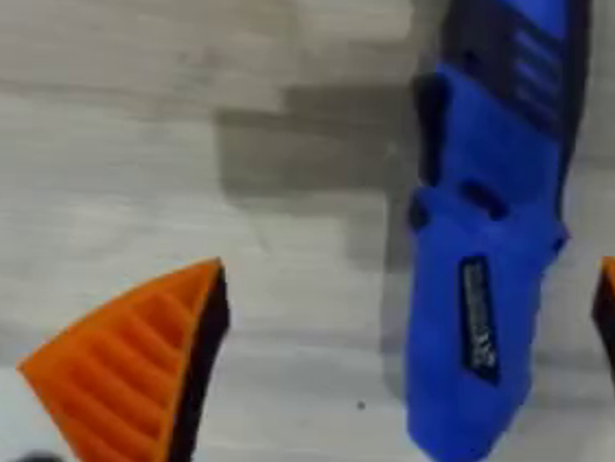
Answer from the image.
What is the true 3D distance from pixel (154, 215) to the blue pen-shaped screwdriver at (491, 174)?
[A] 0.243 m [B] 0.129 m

B

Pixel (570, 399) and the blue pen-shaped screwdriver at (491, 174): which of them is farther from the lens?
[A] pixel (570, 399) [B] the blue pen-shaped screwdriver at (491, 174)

A

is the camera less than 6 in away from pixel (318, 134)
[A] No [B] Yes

A

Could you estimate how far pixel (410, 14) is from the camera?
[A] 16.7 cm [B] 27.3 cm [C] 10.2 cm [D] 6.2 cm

B

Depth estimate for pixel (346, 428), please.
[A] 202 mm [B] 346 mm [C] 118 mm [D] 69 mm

B

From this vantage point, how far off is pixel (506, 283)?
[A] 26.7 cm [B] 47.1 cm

A

